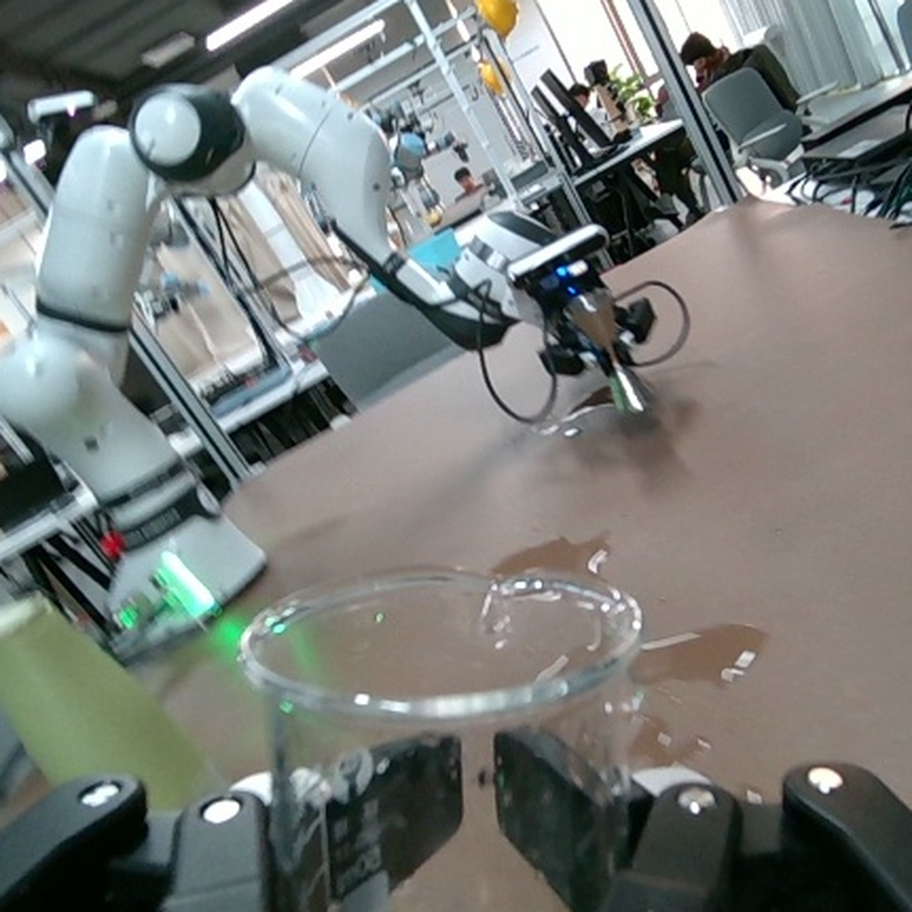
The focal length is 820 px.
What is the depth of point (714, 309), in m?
1.098
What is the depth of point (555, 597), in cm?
14.1
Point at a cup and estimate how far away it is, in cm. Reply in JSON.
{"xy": [451, 707], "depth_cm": 10.1}
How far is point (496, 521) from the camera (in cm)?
85.0
